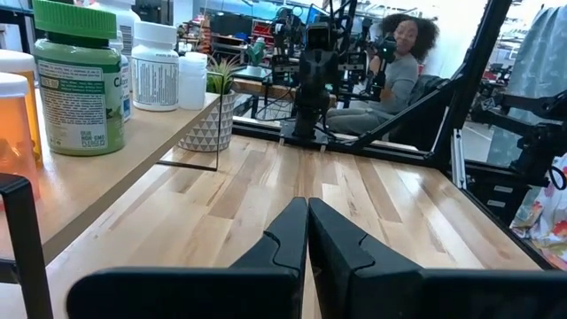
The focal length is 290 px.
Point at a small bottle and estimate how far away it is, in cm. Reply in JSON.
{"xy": [77, 60], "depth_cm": 17.7}
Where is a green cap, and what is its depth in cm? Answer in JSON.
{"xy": [67, 19], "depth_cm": 17.0}
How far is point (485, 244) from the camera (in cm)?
45.0
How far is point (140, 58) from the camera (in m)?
0.310
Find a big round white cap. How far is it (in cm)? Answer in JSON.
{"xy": [16, 61], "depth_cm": 14.9}
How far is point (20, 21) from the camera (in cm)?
340.0
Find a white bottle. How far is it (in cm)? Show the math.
Location: (154, 66)
Endpoints: (154, 23), (154, 110)
Size in the image = 110 - 23 = 87 px
Actual size ≈ 9.3 cm
Distance = focal length × actual size / size in the image = 290 × 9.3 / 87 = 31.0 cm
